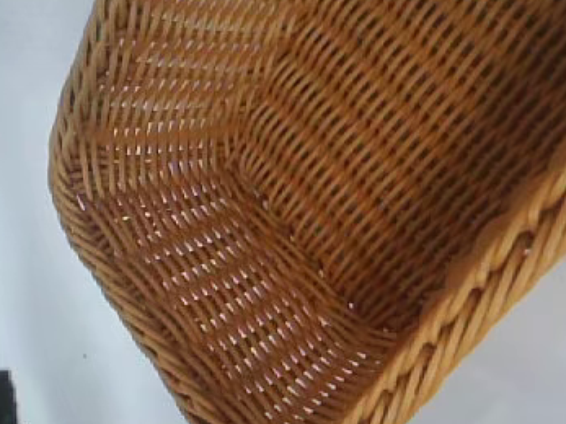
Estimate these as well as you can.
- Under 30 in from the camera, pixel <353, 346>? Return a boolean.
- true
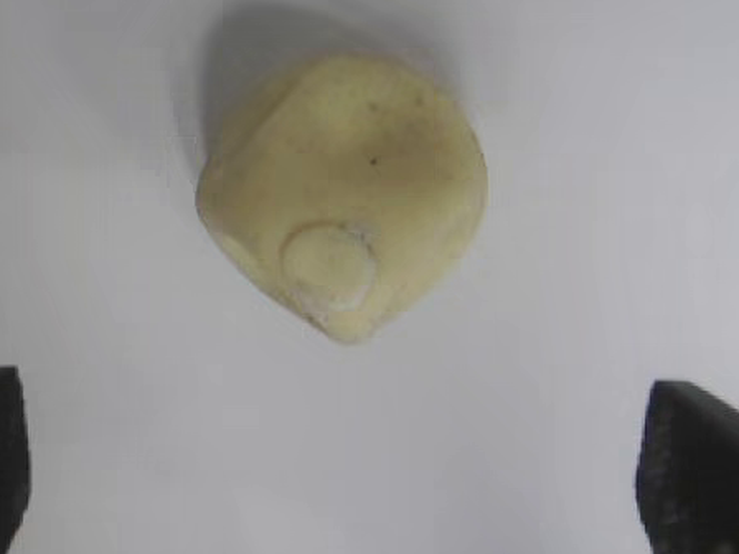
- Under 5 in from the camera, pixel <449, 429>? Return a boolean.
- false
